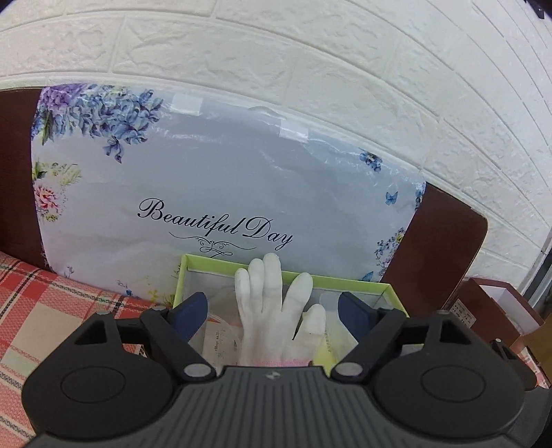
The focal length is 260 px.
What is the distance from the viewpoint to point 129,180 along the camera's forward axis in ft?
0.76

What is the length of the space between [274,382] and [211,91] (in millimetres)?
251

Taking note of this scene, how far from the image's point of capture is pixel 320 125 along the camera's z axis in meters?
0.26

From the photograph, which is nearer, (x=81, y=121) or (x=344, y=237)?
(x=81, y=121)

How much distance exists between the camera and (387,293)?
0.33m

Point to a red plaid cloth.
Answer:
(52, 303)

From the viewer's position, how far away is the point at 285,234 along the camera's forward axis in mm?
286

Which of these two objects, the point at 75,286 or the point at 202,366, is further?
the point at 75,286

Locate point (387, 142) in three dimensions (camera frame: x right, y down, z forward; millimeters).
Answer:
(139, -109, 273)

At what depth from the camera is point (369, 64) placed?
0.22 m

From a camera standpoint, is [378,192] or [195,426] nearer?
[195,426]

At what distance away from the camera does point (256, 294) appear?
10.41 inches

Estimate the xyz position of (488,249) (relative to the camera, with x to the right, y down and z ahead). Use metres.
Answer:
(0.462, 0.034, 0.402)

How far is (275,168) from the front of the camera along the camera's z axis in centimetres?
25.0

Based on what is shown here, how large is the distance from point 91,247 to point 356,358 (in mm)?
318

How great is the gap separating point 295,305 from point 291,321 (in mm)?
21

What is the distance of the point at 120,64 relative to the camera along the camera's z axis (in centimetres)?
19.0

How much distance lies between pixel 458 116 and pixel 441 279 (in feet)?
0.89
